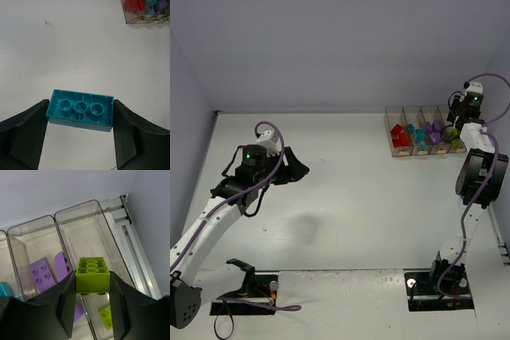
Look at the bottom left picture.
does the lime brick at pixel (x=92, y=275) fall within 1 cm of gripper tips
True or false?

false

